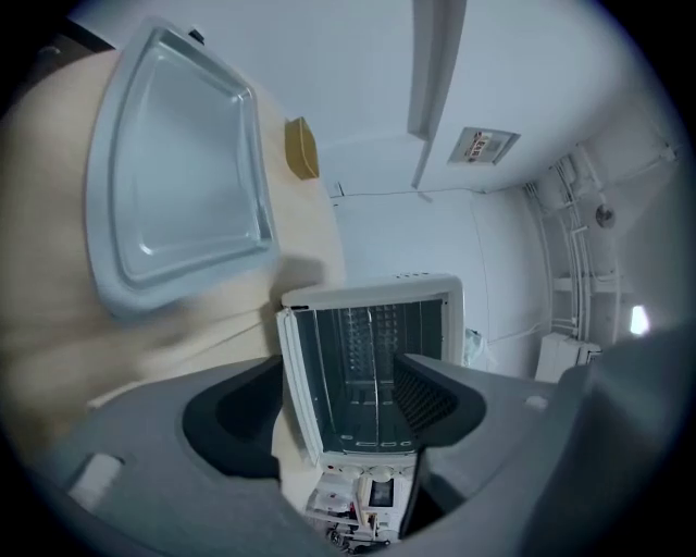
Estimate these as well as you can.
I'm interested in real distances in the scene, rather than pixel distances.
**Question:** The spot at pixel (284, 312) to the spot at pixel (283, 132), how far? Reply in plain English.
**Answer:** Measured point to point, the spot at pixel (284, 312) and the spot at pixel (283, 132) are 41.9 cm apart.

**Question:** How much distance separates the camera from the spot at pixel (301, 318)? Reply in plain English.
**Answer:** The distance between the camera and the spot at pixel (301, 318) comes out to 26.2 cm.

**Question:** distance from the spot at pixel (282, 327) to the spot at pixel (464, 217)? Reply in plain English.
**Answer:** The actual distance between the spot at pixel (282, 327) and the spot at pixel (464, 217) is close to 209.4 cm.

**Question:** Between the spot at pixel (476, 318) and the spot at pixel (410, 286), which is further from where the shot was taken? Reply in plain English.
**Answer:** Of the spot at pixel (410, 286) and the spot at pixel (476, 318), the camera is farther from the spot at pixel (476, 318).

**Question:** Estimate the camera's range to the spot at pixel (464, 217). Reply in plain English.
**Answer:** The scene depth at the spot at pixel (464, 217) is 154.5 cm.

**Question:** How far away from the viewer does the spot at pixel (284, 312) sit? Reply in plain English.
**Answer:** By my estimate, the spot at pixel (284, 312) is 22.3 cm from the camera.

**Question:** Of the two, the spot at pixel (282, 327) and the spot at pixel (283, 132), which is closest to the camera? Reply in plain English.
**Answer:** Out of the spot at pixel (282, 327) and the spot at pixel (283, 132), closest to the camera is the spot at pixel (282, 327).

